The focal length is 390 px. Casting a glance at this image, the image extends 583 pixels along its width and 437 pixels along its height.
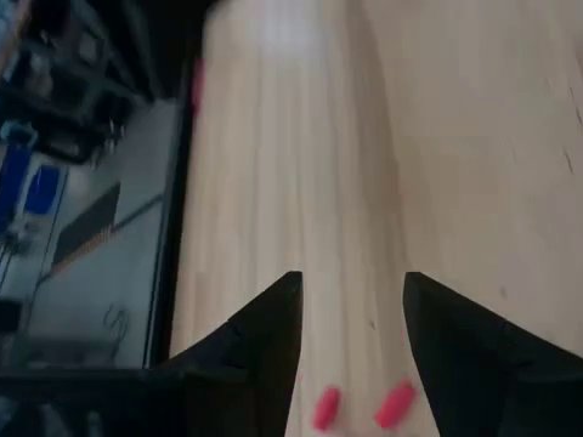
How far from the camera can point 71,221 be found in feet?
13.688

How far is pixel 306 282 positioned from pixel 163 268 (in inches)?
7.94

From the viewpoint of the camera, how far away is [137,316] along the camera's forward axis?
7.935ft

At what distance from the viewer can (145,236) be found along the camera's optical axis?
273.8 centimetres

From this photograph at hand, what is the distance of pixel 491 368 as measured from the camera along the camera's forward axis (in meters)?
0.061

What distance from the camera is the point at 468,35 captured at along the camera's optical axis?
0.792 feet

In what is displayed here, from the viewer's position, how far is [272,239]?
0.327m

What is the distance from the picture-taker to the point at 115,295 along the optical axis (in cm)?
276.9

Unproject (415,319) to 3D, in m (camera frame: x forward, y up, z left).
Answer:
(0.093, -0.025, -0.030)

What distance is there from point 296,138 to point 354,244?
0.413 feet

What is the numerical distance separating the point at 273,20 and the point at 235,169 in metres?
0.180

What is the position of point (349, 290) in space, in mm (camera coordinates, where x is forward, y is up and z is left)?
(252, -47, -38)

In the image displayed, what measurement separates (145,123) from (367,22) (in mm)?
3482

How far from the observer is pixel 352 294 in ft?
0.814

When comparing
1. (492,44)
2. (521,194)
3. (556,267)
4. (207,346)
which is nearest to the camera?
(207,346)

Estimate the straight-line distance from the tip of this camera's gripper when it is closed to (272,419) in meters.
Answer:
0.049

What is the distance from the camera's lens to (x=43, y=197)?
4.733m

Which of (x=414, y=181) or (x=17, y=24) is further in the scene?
(x=17, y=24)

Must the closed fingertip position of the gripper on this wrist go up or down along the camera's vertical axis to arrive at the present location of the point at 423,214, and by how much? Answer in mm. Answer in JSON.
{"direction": "up", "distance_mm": 23}

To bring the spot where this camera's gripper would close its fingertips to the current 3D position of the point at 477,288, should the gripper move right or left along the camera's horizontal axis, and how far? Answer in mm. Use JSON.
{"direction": "right", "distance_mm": 74}

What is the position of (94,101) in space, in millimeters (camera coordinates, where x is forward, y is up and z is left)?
(3600, 1029, 1723)

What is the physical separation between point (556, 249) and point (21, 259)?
6.383 metres

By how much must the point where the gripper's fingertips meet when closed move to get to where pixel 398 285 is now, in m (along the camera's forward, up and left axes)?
(0.117, -0.019, -0.043)

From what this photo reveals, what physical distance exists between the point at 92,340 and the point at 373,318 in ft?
10.008

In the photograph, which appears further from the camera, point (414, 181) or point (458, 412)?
point (414, 181)

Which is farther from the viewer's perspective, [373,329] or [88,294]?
[88,294]

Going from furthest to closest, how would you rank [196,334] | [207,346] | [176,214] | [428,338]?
[176,214] → [196,334] → [428,338] → [207,346]
